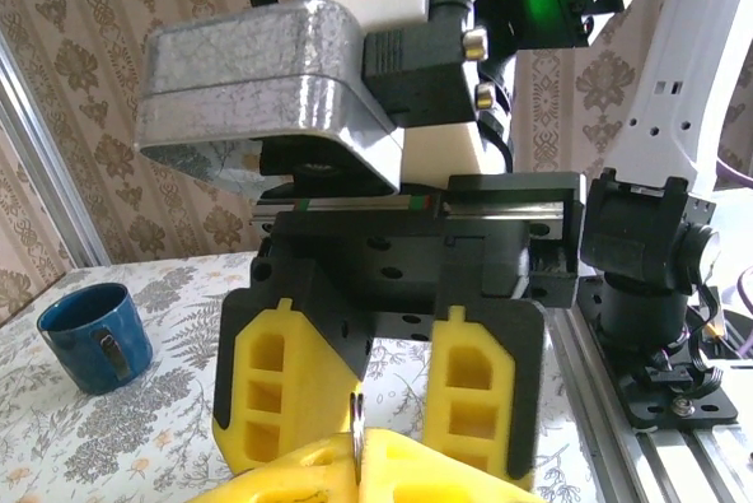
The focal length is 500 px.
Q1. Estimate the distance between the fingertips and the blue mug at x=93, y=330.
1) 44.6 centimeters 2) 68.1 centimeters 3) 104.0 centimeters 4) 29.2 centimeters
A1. 1) 44.6 centimeters

